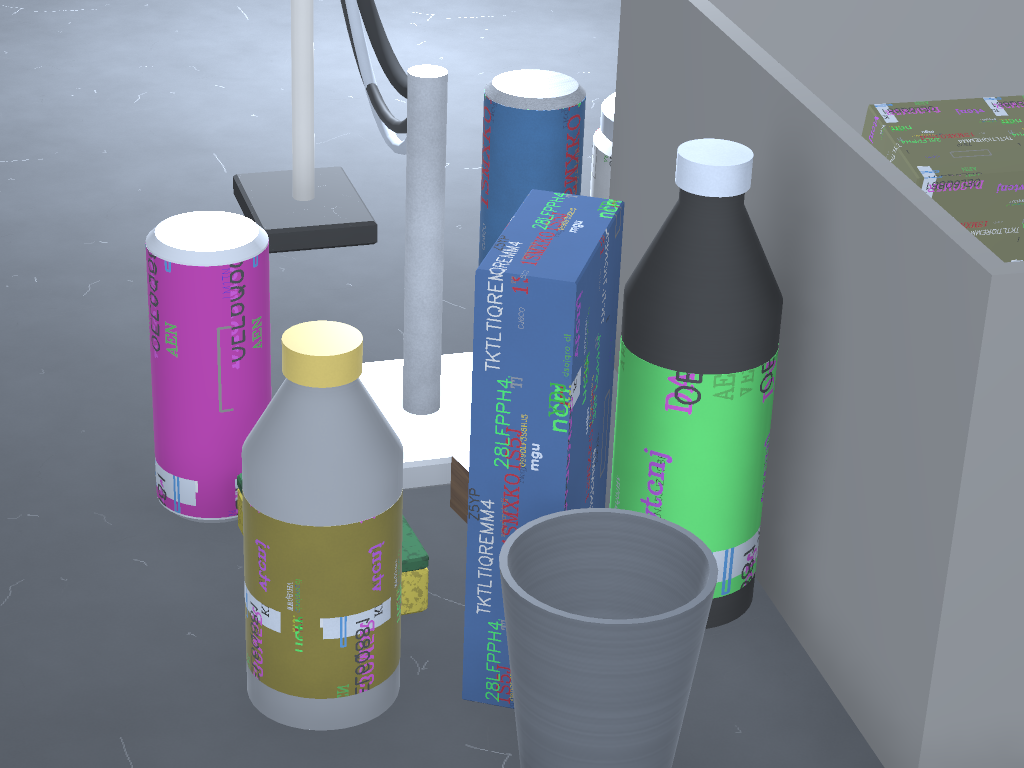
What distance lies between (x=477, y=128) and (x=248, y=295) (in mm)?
536

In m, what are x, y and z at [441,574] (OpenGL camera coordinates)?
(-0.031, -0.083, -0.954)

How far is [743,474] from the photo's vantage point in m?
0.895

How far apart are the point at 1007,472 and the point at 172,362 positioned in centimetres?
37.5

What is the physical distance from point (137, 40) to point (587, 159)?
0.383 metres

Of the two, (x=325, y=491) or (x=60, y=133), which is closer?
(x=325, y=491)

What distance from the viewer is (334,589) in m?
0.821

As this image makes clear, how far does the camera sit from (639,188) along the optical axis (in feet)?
3.519

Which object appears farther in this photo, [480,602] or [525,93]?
[525,93]

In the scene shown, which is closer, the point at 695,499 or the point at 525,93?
the point at 695,499

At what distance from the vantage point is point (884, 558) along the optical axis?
0.824 meters

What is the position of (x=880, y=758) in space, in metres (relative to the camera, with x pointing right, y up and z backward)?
(0.143, -0.145, -0.844)

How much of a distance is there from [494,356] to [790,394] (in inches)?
6.33

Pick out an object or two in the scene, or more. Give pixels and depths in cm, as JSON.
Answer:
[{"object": "bottle", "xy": [701, 370], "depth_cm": 86.6}, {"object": "cup", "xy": [598, 664], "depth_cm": 76.0}]

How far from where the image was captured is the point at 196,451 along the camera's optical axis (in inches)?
37.97

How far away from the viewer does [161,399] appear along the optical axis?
962 millimetres

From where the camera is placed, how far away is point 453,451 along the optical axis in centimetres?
102.2

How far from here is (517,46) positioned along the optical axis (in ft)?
5.269
